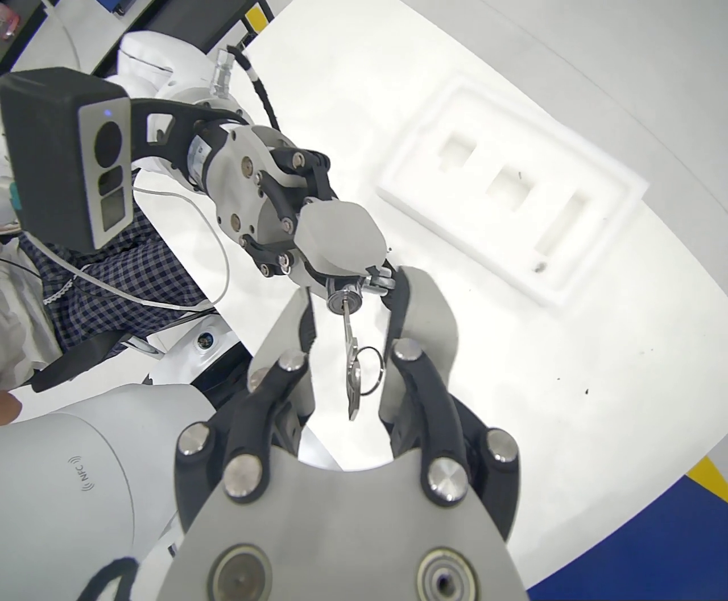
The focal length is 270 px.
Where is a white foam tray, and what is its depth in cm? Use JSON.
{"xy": [512, 193], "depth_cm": 37.5}
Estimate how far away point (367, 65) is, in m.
0.440
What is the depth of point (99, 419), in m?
0.308
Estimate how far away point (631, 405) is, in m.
0.356
